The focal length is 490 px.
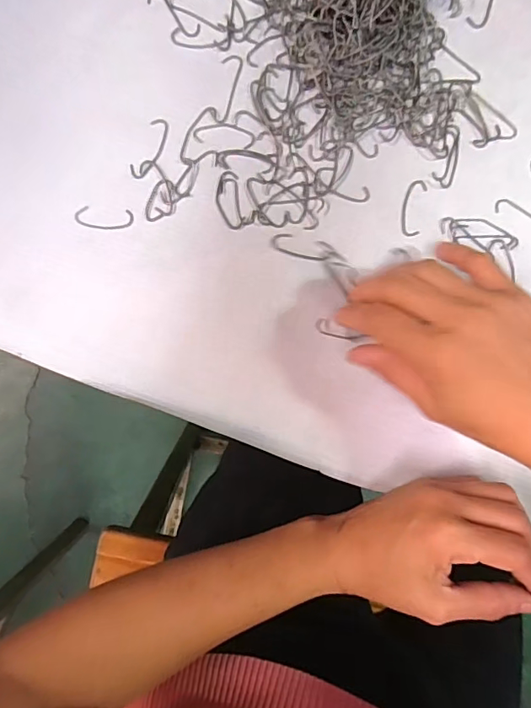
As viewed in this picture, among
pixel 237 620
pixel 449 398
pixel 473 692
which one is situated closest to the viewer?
pixel 449 398

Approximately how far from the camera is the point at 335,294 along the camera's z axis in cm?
31.1

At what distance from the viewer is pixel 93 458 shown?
1091 mm

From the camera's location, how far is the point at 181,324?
0.314 m

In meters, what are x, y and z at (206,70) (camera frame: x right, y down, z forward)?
(-0.037, -0.181, 0.309)

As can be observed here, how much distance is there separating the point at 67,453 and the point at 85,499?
11.2 cm

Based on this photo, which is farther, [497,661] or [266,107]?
[497,661]

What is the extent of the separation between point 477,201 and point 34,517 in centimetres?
112.5

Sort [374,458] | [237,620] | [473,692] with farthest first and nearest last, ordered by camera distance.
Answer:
1. [473,692]
2. [374,458]
3. [237,620]

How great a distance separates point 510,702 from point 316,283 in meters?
0.429

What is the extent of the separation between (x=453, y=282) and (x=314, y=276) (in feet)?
0.295

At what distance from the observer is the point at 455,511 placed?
0.871 feet

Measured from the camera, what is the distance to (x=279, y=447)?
0.313 meters

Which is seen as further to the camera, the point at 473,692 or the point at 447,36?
the point at 473,692

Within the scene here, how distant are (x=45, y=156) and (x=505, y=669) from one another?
0.577m

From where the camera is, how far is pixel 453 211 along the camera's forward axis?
31.2cm

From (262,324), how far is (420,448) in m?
0.129

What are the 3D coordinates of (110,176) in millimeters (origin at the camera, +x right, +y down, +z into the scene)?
(-99, -113, 310)

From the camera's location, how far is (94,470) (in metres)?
1.091

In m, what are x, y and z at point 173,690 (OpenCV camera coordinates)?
(-0.063, 0.231, 0.333)

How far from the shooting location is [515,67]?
30.9cm

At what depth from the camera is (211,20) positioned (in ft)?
1.010

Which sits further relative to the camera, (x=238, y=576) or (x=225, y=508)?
(x=225, y=508)
